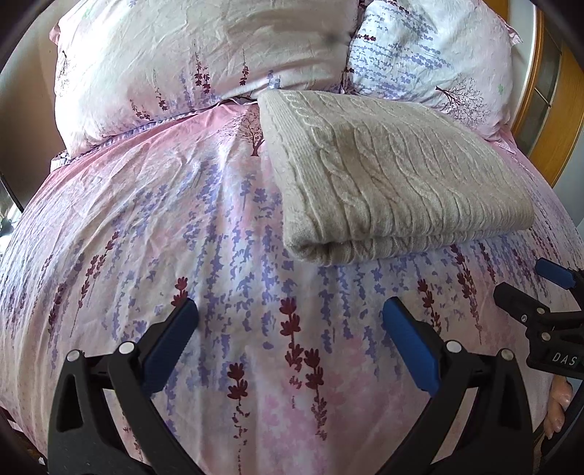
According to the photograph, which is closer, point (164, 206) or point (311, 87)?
point (164, 206)

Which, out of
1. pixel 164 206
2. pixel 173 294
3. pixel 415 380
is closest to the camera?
pixel 415 380

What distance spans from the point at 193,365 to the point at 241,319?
0.04m

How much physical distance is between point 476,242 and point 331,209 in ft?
0.49

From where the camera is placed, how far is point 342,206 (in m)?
0.10

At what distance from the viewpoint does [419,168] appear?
0.13m

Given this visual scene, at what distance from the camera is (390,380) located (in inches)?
3.38

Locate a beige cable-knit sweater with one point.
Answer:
(394, 183)

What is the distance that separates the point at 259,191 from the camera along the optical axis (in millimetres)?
161

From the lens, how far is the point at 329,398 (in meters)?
0.08

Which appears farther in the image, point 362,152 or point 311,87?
point 311,87

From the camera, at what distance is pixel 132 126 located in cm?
24.9

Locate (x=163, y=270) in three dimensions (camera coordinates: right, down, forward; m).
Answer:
(-0.082, 0.021, 0.127)

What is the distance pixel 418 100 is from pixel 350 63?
0.419 ft

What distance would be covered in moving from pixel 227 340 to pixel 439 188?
0.499 feet

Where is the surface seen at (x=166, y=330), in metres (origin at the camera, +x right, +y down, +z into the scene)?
(-0.052, 0.038, 0.077)

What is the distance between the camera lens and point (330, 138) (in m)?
0.12

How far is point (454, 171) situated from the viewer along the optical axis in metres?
0.14
